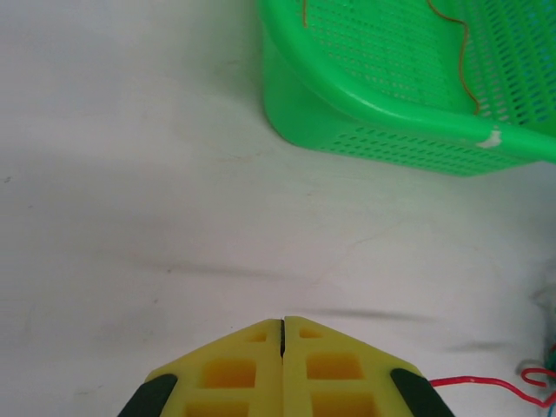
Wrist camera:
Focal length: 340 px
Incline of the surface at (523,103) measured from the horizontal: 76°
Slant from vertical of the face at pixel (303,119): 15°
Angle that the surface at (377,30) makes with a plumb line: 90°
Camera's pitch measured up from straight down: 28°
